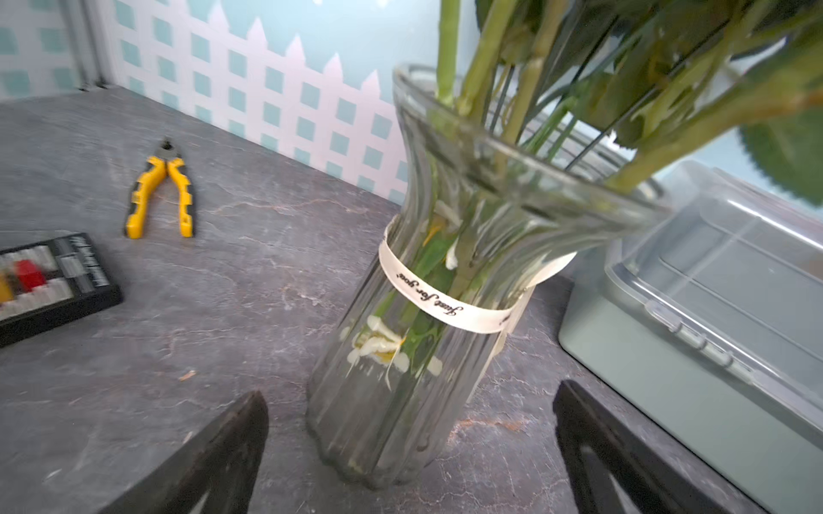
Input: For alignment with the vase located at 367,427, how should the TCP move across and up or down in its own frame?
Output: 22 millimeters to the left, 67 millimeters down.
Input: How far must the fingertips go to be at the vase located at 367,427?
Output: 81 millimeters.
